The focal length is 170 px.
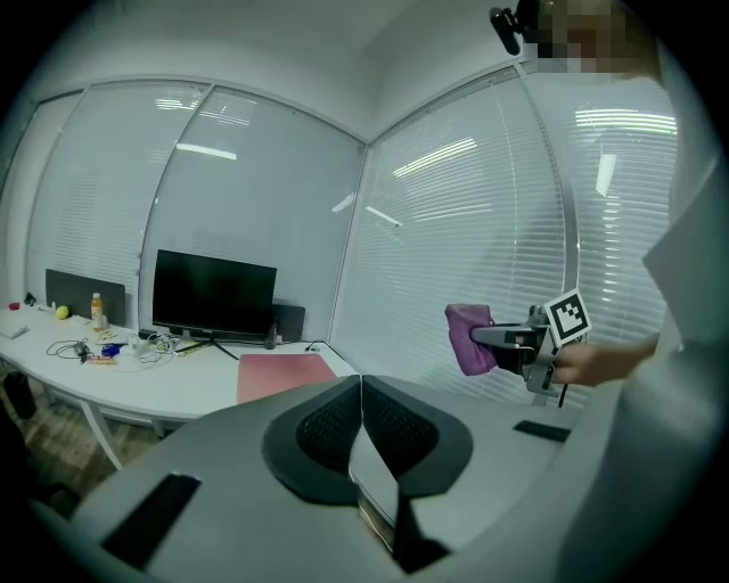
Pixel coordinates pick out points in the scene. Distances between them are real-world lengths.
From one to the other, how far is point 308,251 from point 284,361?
689mm

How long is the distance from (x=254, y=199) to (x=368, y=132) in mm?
988

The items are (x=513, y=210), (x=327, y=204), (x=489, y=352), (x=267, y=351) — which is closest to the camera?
(x=489, y=352)

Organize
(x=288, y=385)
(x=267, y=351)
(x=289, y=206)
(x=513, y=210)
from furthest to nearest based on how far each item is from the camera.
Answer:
(x=289, y=206)
(x=267, y=351)
(x=288, y=385)
(x=513, y=210)

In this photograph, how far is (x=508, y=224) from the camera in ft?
1.363

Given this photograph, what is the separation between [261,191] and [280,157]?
0.890 feet

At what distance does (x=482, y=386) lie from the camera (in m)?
0.423

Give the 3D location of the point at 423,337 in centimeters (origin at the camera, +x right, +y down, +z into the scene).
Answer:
(24.3, 18.1, 64.1)

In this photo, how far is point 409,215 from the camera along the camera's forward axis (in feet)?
2.550

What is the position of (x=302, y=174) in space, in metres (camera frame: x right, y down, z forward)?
(-0.386, -0.771, 0.973)

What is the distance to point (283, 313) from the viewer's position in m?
0.992

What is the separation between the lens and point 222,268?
68.2 centimetres

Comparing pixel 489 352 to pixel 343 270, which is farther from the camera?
pixel 343 270

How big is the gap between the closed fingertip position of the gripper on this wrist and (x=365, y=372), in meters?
0.886

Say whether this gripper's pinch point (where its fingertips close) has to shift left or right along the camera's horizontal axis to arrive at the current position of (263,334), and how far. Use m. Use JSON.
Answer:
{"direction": "left", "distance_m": 0.510}

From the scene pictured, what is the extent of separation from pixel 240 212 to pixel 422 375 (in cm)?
123.9

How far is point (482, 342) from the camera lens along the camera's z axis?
0.794 ft

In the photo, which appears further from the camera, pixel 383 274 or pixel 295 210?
pixel 295 210

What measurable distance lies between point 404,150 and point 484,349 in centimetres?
111.7

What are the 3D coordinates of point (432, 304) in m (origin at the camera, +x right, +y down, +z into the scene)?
(0.272, 0.050, 0.630)

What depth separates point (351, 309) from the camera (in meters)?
1.098

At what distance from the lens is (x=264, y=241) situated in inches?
36.62

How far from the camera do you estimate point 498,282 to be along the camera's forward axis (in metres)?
0.436

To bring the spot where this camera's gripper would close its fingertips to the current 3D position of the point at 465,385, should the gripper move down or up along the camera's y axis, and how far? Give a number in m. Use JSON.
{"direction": "down", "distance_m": 0.251}

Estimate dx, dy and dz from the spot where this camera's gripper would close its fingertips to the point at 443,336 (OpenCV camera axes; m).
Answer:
(0.286, 0.107, 0.460)

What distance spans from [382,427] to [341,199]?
1312mm

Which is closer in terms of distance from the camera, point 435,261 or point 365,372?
point 435,261
